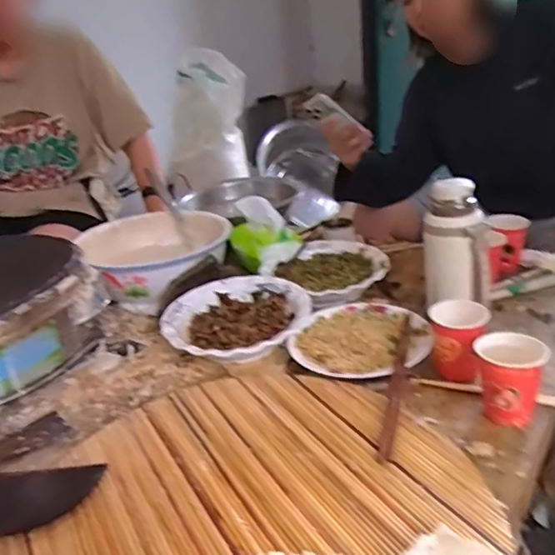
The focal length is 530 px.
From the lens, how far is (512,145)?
4.224 ft

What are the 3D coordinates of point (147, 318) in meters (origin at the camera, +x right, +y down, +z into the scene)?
(-0.225, 0.072, 0.918)

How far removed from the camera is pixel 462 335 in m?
0.639

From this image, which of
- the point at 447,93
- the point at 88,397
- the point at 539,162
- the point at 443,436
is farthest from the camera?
the point at 447,93

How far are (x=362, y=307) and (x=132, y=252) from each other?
0.531 metres

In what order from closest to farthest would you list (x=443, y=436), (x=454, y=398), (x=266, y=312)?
(x=443, y=436) < (x=454, y=398) < (x=266, y=312)

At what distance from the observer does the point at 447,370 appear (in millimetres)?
661

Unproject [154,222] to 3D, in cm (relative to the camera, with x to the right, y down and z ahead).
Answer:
(-26.1, -11.8, 112.1)

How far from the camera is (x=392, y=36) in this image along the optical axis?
261.1 centimetres

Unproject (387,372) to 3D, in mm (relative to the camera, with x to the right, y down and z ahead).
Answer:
(136, 117, 654)

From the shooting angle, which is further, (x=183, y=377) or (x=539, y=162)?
(x=539, y=162)

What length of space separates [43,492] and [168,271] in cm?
44.6

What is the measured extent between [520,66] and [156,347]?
1041 mm

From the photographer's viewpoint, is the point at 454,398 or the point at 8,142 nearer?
the point at 454,398

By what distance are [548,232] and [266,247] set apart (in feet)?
2.364

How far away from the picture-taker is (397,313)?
0.778 metres

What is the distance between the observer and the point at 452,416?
606 millimetres

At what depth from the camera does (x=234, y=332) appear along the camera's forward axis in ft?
2.520

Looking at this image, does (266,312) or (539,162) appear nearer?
(266,312)

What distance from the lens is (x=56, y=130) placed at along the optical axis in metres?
1.358

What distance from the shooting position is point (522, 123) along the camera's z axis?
1.248m

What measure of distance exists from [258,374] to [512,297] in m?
0.436

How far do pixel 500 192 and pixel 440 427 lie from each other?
3.076 ft
